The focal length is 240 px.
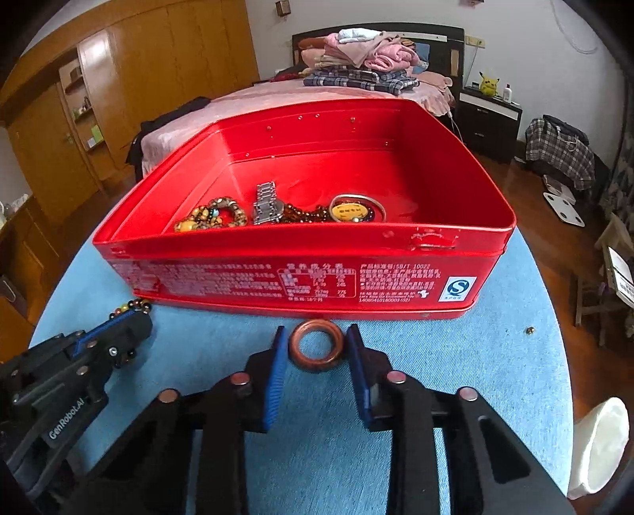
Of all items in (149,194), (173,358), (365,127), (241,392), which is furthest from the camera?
(365,127)

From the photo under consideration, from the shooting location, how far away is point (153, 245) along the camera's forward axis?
0.101 metres

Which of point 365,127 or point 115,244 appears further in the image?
point 365,127

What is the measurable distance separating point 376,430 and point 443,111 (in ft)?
6.109

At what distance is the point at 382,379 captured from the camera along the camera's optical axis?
7.8 cm

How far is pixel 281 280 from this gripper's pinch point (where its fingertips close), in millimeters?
42

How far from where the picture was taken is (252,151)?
11.12 inches

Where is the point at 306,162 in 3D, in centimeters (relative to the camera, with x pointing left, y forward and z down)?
(1.3, 26.4, -12.5)

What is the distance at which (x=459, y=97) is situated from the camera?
1180mm

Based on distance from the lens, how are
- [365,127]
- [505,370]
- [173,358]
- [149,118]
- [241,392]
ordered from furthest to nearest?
[149,118] → [365,127] → [173,358] → [505,370] → [241,392]

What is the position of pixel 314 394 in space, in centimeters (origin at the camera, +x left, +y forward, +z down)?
(0.1, 10.8, 6.1)

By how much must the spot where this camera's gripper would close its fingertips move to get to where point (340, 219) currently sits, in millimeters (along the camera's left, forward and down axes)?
(-16, 42, -73)

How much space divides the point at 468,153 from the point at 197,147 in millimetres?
259

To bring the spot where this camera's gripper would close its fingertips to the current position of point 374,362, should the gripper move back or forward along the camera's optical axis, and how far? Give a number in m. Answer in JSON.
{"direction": "back", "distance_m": 0.041}

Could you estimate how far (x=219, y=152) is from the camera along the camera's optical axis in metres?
0.267

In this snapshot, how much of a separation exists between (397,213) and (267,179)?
14.4 centimetres

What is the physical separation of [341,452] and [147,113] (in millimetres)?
3312

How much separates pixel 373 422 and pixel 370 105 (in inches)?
11.09

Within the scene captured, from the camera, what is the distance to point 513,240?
155 millimetres

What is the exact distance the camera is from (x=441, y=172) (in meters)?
0.157

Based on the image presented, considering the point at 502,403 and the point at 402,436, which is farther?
the point at 502,403

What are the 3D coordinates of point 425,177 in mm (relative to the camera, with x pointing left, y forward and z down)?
(-97, 192, -83)

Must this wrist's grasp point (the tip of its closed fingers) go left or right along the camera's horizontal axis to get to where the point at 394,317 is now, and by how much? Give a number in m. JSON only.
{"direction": "right", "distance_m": 0.040}

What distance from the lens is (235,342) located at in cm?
13.1

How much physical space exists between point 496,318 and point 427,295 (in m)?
0.060

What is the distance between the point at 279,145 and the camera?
0.274 m

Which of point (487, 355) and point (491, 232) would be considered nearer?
point (491, 232)
